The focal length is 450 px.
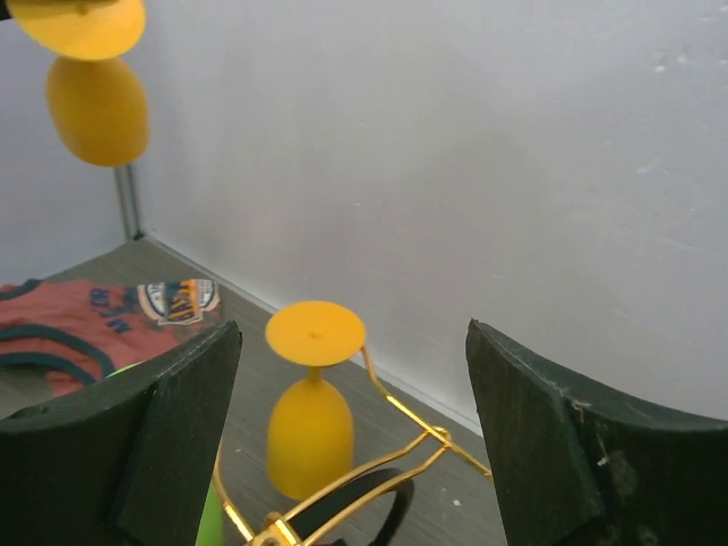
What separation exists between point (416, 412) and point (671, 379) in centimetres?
29.8

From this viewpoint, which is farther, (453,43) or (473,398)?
(473,398)

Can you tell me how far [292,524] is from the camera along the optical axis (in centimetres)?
20.0

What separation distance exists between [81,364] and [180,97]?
0.402 metres

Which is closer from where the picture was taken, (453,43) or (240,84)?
(453,43)

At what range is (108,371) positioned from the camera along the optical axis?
55.6cm

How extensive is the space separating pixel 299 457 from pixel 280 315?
12.5 centimetres

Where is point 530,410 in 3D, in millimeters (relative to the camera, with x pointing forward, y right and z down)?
(95, 37, 28)

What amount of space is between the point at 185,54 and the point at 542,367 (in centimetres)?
67.7

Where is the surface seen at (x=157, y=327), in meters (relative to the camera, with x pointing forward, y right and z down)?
(0.655, -0.295, 0.072)

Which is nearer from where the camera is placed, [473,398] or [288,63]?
[288,63]

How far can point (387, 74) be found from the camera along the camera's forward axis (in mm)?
479

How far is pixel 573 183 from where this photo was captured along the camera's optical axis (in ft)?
1.396

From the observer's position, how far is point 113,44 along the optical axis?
11.45 inches

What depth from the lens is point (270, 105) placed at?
22.80 inches

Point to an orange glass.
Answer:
[311,397]

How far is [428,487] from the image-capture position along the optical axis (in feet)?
1.722

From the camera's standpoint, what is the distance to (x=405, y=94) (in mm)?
478
